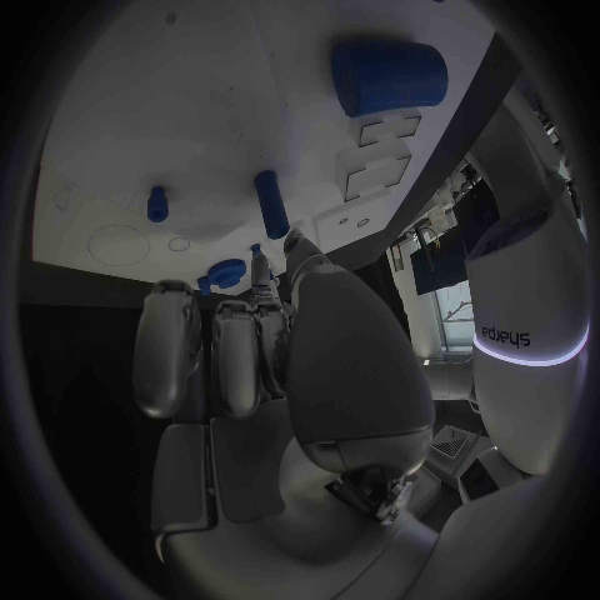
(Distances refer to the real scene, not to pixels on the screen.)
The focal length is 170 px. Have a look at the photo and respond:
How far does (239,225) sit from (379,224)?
0.301 m

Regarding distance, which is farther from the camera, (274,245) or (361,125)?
(274,245)

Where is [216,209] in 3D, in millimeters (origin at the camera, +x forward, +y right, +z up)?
(125, -68, 62)

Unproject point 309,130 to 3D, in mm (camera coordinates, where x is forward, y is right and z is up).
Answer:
(101, 9, 101)

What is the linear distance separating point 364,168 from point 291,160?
0.222 feet

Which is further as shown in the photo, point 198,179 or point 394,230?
point 394,230

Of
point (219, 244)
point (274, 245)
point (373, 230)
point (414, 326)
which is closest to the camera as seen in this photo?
point (219, 244)

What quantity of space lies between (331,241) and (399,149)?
0.730 ft

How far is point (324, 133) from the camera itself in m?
0.105

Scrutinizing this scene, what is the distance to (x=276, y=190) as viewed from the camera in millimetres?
109

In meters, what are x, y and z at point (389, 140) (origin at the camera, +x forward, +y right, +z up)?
(0.107, 0.080, 0.111)

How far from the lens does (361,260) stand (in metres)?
0.683

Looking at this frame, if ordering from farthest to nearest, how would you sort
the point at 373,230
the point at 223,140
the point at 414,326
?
the point at 414,326
the point at 373,230
the point at 223,140

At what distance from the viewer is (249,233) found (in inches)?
7.78

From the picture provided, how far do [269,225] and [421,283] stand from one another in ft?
6.984

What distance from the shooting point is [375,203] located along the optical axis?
229 mm

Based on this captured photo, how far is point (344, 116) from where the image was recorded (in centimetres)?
9.4

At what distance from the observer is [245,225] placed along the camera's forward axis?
174 mm

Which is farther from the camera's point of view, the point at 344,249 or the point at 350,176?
the point at 344,249

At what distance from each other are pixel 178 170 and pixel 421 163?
267mm

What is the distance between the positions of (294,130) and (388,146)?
8.5 cm

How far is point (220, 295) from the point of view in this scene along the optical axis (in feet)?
1.301

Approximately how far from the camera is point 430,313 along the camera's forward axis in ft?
12.114
